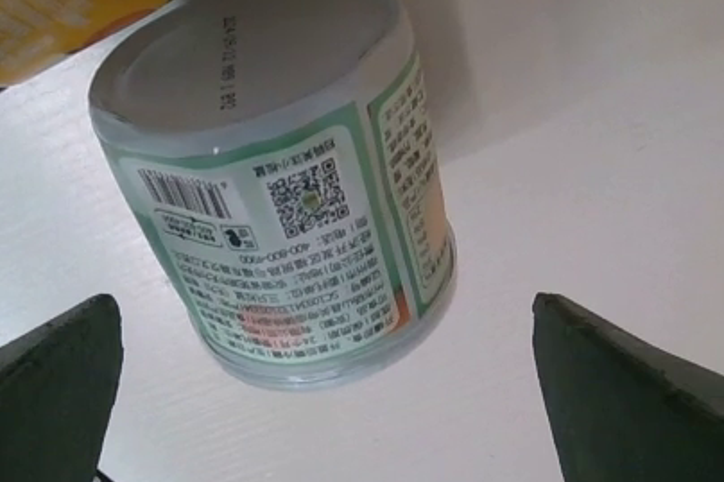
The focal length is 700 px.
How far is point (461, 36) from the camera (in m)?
0.182
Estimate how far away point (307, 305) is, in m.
0.139
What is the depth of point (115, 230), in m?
0.201
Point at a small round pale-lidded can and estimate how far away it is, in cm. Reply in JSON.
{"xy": [260, 117], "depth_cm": 11.6}
